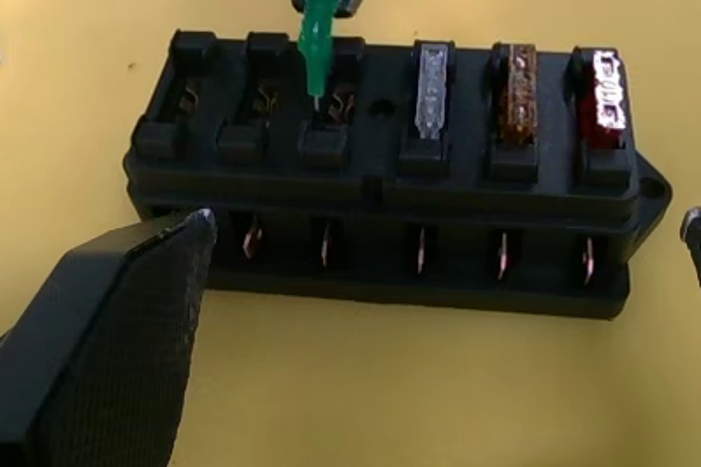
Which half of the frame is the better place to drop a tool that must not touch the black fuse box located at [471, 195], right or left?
Left
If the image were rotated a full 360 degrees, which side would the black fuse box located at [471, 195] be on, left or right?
Right
